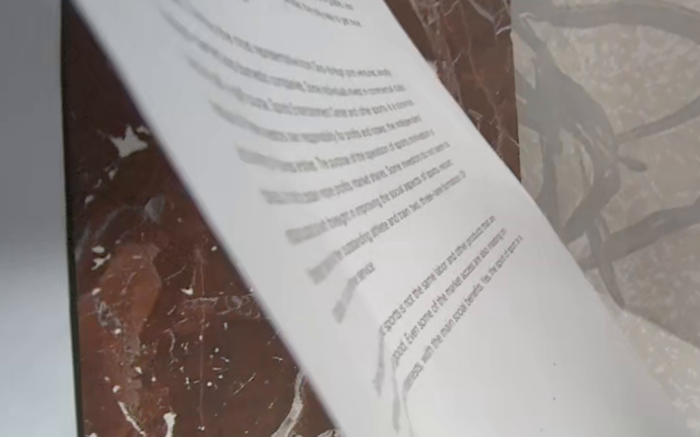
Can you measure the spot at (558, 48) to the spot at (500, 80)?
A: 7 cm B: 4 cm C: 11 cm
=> C: 11 cm
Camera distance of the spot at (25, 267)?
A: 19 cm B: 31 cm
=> A: 19 cm
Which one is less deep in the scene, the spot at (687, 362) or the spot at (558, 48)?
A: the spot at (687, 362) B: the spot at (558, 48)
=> A: the spot at (687, 362)
